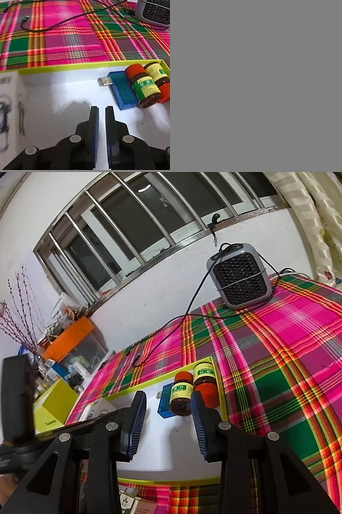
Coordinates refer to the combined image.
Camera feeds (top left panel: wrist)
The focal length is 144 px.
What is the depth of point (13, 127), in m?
0.10
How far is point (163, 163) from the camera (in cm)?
6.1
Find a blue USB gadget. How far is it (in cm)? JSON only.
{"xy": [123, 93], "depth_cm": 17.7}
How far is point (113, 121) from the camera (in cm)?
9.8
